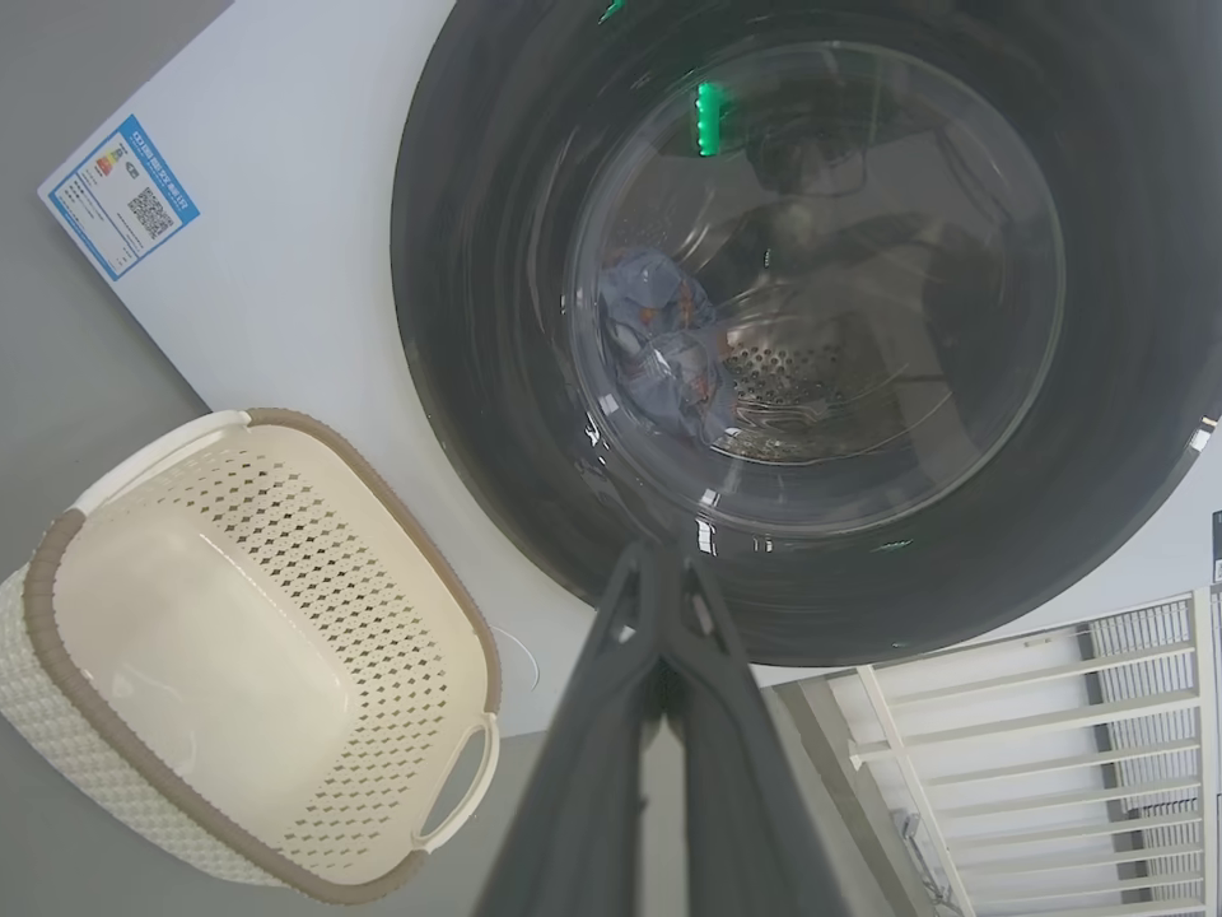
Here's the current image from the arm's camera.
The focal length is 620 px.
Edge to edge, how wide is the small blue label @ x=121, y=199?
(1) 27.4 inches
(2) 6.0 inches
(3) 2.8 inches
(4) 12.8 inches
(3)
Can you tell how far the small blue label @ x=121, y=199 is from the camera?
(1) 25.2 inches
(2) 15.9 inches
(2)
